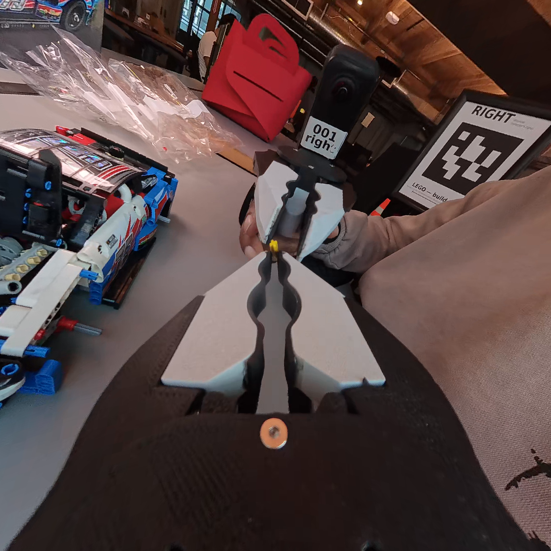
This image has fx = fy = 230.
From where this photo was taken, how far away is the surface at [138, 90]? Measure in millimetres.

Approx. 453 mm.

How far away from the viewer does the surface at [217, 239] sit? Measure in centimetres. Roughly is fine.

Approx. 32 cm.

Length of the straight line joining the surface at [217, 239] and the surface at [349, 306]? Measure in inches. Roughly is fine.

Approx. 10 in.

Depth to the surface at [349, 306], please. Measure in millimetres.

Approx. 91 mm.

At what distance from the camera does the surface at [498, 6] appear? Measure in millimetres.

Approx. 2579 mm.

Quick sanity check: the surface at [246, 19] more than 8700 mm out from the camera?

No.

